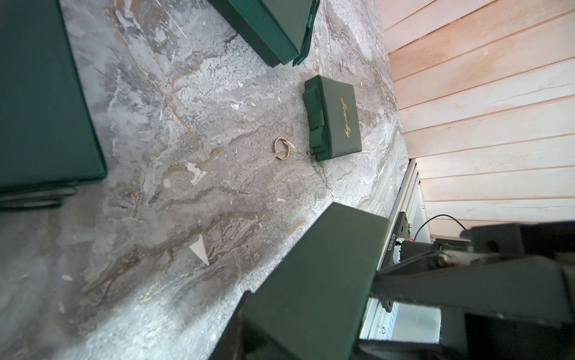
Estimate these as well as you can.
**Question:** State the lateral offset of the dark green box near 274,24 with respect to the gripper tips. Answer in a sentence.
**Answer:** To line the gripper up with the dark green box near 274,24, it needs to move 0.006 m left.

**Question:** In this wrist-cam shot, is the smaller green box near 328,95 on the left or the right side of the fingers? Answer in a sentence.
**Answer:** The side of the gripper that the smaller green box near 328,95 is on is the right.

**Question:** How far above or below the gripper's pointing line does the smaller green box near 328,95 sit in the in-hand camera? Answer in a sentence.
**Answer:** To line the gripper up with the smaller green box near 328,95 in its own frame, it must move 0.069 m up.

**Question:** How far must you still advance to be level with the dark green box near 274,24? Answer in a sentence.
**Answer:** The gripper's remaining advance to be level with the dark green box near 274,24 is 0.119 m.

**Question:** How far must the jaws travel forward to reach the level of the smaller green box near 328,95? Answer in a sentence.
**Answer:** Ignoring sideways offset, the smaller green box near 328,95 is ahead of the fingertips along the gripper's pointing direction by 0.175 m.

**Question:** Give the up/down error between the gripper's forward axis and the dark green box near 274,24, measured in the wrist camera view. Answer in a sentence.
**Answer:** In the end effector frame, the vertical misalignment between the approach axis and the dark green box near 274,24 is 0.119 m up.

